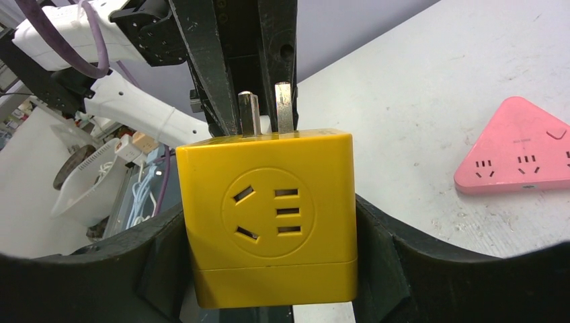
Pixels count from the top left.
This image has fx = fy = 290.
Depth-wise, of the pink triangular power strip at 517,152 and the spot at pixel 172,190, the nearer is the pink triangular power strip at 517,152.
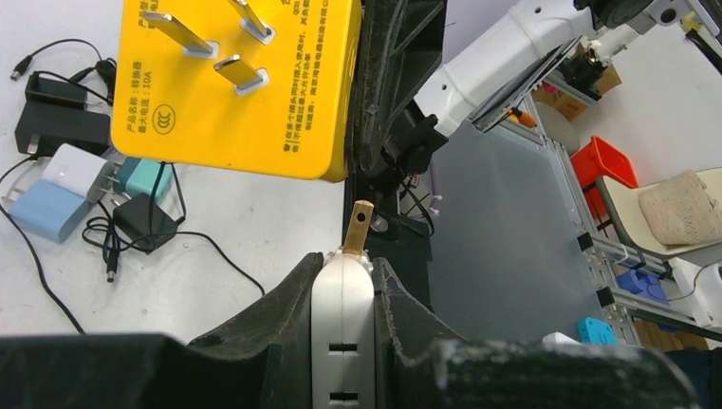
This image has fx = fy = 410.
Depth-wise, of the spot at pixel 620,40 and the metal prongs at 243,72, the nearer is the metal prongs at 243,72.
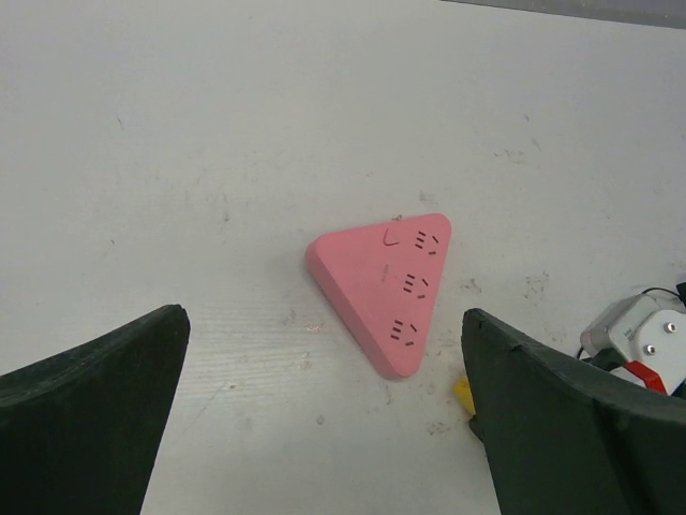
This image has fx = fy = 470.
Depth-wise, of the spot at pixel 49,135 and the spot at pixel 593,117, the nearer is the spot at pixel 49,135.
